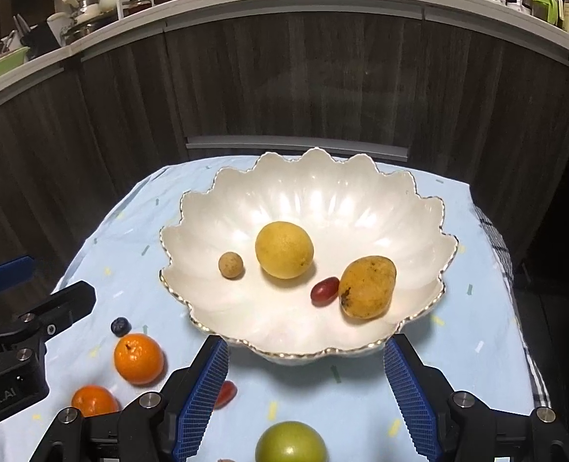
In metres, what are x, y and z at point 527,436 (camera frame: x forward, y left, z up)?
(0.048, -0.066, -0.055)

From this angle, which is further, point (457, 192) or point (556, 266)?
point (556, 266)

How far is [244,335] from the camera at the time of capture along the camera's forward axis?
0.803ft

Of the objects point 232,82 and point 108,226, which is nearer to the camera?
point 108,226

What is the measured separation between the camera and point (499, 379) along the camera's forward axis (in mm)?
190

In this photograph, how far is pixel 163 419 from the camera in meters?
0.067

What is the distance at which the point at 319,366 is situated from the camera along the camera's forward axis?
0.232 metres

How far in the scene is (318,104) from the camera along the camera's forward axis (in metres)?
0.636

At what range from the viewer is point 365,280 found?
0.245 m

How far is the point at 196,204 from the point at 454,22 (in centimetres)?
57.8

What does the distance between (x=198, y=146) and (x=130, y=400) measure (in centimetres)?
69.2

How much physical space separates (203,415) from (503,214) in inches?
32.70

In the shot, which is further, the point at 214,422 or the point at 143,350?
the point at 143,350

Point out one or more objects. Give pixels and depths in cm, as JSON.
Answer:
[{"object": "yellow lemon", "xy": [284, 249], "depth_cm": 27.2}, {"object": "speckled yellow mango", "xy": [366, 286], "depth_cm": 24.1}, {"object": "small tan longan", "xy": [231, 264], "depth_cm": 29.9}, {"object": "red grape", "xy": [325, 290], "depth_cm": 26.9}]

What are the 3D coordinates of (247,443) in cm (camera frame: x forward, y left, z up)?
(18.5, 3.0, -15.6)

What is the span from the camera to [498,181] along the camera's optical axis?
602 mm

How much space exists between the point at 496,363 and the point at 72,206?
42.91 inches

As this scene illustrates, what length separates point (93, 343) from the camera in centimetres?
25.5
